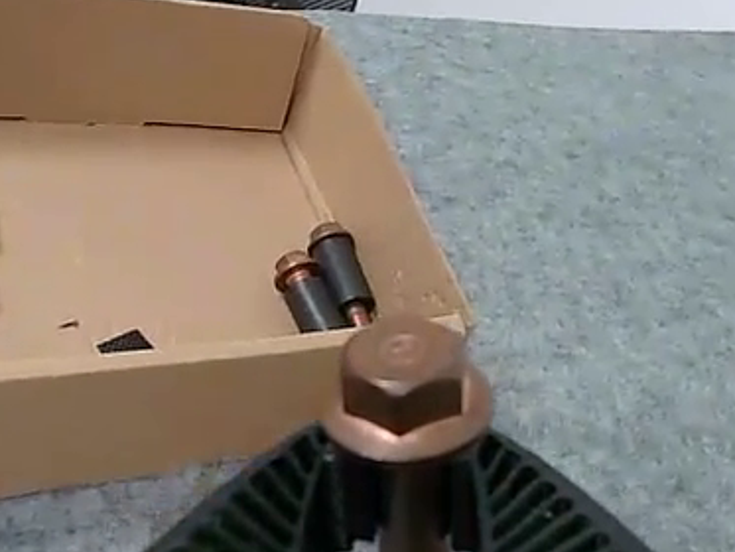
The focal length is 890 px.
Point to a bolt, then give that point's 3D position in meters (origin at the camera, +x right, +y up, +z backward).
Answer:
(404, 391), at (0.005, -0.015, -0.113)

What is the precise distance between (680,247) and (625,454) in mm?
156

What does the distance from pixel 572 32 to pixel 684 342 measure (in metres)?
0.28

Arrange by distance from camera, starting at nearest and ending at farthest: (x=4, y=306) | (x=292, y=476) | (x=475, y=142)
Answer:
(x=292, y=476) → (x=4, y=306) → (x=475, y=142)

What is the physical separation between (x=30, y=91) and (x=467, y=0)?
1.964 feet

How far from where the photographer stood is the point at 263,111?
0.41 m

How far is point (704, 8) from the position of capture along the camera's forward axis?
67.7 cm

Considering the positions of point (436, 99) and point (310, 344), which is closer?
point (310, 344)

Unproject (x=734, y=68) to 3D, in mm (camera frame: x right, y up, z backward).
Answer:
(268, 152, -639)

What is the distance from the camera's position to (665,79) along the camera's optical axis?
0.60m

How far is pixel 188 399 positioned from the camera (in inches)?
10.60

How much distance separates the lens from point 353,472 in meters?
0.12

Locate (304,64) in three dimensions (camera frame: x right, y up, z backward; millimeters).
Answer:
(-27, 93, -396)

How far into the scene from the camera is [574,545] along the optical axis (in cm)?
9.6

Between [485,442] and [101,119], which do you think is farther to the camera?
[101,119]

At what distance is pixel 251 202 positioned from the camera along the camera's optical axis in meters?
0.40

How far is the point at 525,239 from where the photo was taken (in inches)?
17.96

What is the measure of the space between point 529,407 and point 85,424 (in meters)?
0.19
